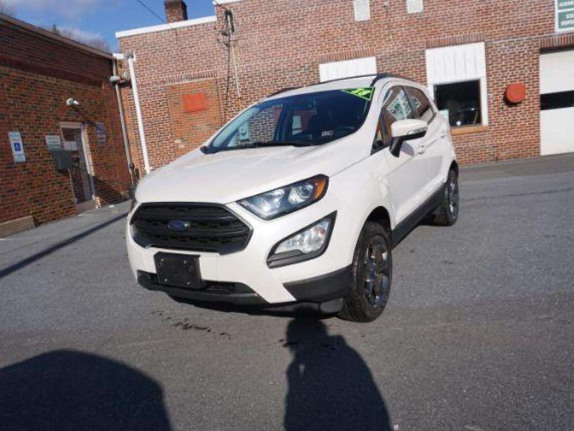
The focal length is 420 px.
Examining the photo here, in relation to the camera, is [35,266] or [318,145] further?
[35,266]

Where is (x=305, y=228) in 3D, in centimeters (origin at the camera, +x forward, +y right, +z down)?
(250, 11, 8)

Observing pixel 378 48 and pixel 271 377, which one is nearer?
pixel 271 377

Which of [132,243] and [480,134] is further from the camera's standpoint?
[480,134]

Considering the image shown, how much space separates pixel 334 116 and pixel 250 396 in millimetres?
2315

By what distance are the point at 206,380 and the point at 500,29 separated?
39.8ft

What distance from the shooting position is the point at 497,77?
11356 mm

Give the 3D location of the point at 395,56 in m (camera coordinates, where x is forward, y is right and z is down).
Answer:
(11.50, 2.98, -4.39)

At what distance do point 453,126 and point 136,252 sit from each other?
36.5ft

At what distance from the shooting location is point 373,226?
303cm

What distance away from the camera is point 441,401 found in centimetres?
221

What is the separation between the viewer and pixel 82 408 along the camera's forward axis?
2461 millimetres

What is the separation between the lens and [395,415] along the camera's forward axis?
2145mm

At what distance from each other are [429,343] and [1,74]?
9.65m

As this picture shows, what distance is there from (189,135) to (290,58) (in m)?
3.73

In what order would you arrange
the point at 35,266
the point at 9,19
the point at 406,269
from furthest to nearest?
the point at 9,19 → the point at 35,266 → the point at 406,269

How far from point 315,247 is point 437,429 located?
1.14 m

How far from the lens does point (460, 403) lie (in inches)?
85.7

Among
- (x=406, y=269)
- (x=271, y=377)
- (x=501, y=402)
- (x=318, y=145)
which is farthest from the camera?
(x=406, y=269)

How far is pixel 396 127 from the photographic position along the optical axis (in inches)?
128

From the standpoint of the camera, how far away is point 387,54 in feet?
37.8

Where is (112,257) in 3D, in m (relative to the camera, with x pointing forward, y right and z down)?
(5.88, -2.43, 0.58)

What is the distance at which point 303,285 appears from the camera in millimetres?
2509
